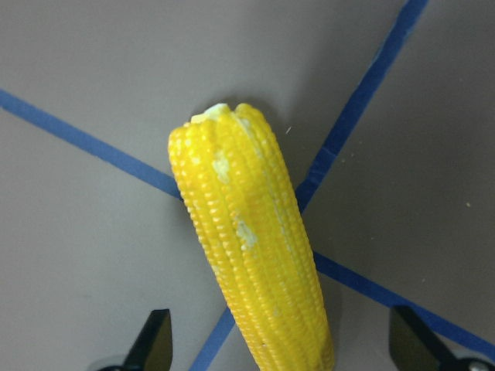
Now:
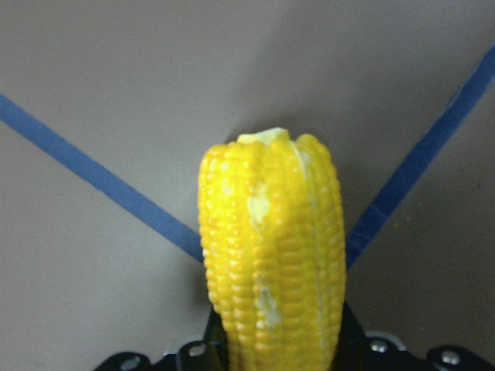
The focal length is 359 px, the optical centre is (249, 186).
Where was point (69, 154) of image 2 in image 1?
[78, 137]
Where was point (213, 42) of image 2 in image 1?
[177, 29]
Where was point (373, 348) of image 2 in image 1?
on the gripper
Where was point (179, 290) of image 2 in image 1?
[182, 230]
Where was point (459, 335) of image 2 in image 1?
[399, 238]
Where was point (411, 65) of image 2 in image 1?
[343, 27]
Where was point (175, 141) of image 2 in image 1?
[159, 116]
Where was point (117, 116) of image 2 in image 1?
[109, 101]
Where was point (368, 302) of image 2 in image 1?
[327, 222]
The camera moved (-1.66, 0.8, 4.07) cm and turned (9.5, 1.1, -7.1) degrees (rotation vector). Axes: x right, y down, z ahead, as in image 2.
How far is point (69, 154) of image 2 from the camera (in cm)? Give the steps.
Same point in image 1: (78, 137)
Lens distortion: small
With the camera's turn undone = (78, 137) rotated by (-9.5, -1.1, 7.1) degrees = (76, 175)
Disparity in y = 175 - 154 = 21 px
Pixels from centre = 175 - 186 = -11 px
Depth = (focal length × move down - pixels from centre × move ahead) / disparity = (359 × 0.8 - (-11) × 4.07) / 21 = (287.2 - (-44.77)) / 21 = 331.97 / 21 = 15.8 cm
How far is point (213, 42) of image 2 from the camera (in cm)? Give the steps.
Same point in image 1: (177, 29)
Lens distortion: small
With the camera's turn undone = (177, 29) rotated by (-9.5, -1.1, 7.1) degrees = (189, 88)
Disparity in y = 88 - 42 = 46 px
Pixels from centre = 88 - 186 = -98 px
Depth = (focal length × move down - pixels from centre × move ahead) / disparity = (359 × 0.8 - (-98) × 4.07) / 46 = (287.2 - (-398.86)) / 46 = 686.06 / 46 = 14.9 cm
